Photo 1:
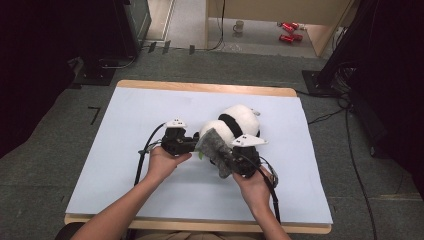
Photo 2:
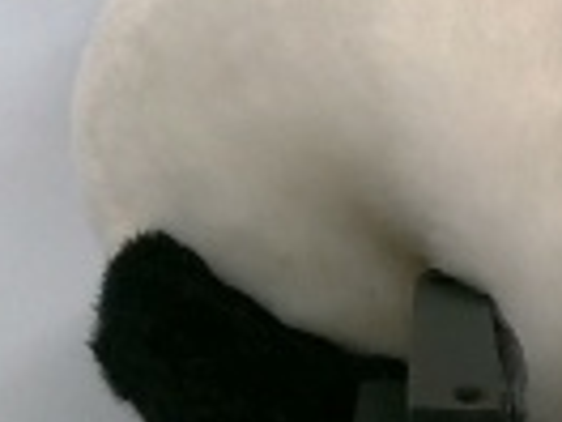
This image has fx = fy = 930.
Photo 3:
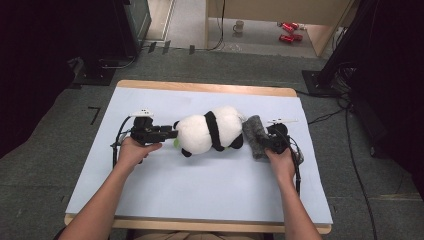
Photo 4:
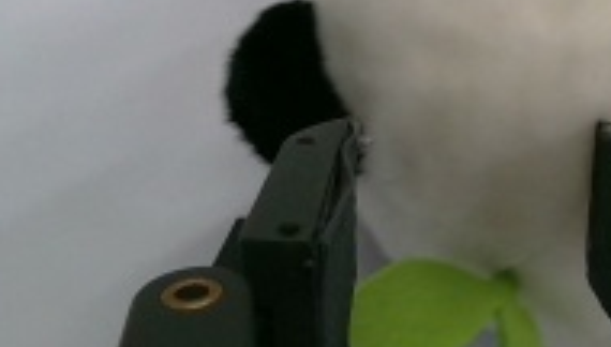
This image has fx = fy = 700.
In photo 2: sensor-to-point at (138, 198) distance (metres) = 0.11
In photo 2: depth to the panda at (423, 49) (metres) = 0.10
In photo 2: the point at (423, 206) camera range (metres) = 0.09
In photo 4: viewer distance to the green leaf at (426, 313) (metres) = 0.13
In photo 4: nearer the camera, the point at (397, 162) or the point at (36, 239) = point at (397, 162)
